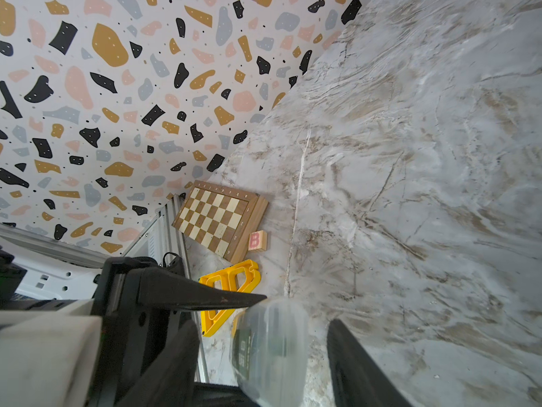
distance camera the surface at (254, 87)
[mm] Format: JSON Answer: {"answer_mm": 582}
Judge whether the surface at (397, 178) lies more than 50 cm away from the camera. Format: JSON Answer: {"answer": false}
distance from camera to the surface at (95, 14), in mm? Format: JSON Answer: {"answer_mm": 401}
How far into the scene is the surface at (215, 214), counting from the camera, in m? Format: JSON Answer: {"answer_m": 0.455}
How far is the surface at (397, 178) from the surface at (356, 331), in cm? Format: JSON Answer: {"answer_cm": 18.6}
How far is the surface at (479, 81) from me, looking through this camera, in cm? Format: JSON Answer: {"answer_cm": 30.0}
